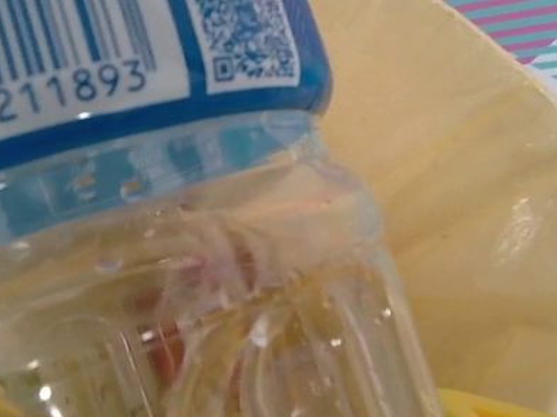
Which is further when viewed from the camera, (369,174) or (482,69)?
(369,174)

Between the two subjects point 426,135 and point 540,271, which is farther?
point 426,135

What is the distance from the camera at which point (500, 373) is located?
0.212 meters

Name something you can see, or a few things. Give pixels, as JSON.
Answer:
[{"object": "clear blue-label plastic bottle", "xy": [44, 34]}]

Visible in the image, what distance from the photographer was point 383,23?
0.214m

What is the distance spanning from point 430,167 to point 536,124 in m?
0.042

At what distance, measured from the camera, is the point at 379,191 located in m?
0.252

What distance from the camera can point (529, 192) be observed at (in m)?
0.208

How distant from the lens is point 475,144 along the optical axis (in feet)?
0.715

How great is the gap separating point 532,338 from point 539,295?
15 millimetres

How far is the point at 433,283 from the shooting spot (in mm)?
236

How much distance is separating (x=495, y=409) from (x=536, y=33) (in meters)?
0.252

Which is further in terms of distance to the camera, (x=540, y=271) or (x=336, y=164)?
(x=336, y=164)

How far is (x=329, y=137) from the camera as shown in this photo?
25.3 cm

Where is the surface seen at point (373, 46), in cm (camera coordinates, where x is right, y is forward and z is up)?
(3.6, 22.0, 6.2)

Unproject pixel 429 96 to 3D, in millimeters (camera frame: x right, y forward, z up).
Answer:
(57, 221, 43)

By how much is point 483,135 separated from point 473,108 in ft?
0.035

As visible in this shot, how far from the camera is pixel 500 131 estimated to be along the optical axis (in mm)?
211
